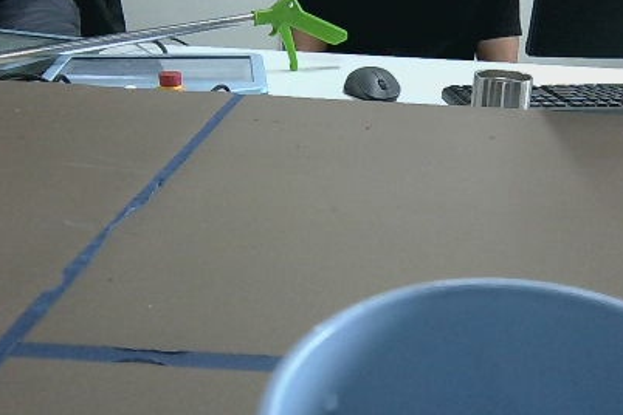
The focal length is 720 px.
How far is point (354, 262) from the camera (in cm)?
37.1
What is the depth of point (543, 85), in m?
1.098
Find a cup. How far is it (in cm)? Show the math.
Position in the image: (505, 89)
Edges: (473, 87), (531, 90)
Apparent size = √((531 - 473)² + (90 - 87)²) = 58 px
True size ≈ 5.5 cm
Distance from the camera = focal length × true size / apparent size = 720 × 5.5 / 58 = 68.3 cm
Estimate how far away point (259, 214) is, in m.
0.420
